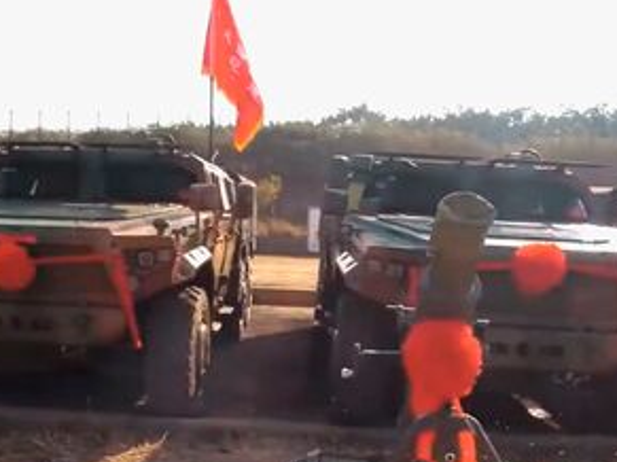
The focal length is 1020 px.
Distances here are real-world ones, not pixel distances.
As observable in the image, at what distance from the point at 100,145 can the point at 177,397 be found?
7.24ft

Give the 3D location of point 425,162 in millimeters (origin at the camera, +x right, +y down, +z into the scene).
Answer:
(803, -474, 7138)

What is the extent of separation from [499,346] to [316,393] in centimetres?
206

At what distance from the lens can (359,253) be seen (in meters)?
5.65

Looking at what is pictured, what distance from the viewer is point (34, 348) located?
557cm

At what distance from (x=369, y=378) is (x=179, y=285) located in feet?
3.95

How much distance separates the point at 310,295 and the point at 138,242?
7.15m

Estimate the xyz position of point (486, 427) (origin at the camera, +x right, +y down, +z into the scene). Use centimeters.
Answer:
(104, 115, 598)

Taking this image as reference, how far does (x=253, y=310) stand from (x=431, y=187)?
5.17 metres

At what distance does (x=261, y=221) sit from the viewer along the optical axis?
32.3 metres

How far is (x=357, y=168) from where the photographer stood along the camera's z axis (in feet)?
23.6

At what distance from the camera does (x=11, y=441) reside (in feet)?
17.2

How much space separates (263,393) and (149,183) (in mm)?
1638

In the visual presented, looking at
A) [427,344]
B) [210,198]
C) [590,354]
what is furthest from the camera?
[210,198]

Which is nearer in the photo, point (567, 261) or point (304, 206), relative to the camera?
point (567, 261)

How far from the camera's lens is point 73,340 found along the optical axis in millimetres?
5455

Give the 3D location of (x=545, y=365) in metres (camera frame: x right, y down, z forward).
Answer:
(1.22, 0.69, 5.30)

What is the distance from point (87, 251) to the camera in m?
5.39

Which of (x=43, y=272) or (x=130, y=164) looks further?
(x=130, y=164)

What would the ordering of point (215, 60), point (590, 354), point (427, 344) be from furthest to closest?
point (215, 60) > point (590, 354) > point (427, 344)

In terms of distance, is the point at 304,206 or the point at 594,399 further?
the point at 304,206

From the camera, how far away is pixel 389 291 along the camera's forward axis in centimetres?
537

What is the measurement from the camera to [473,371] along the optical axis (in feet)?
10.3
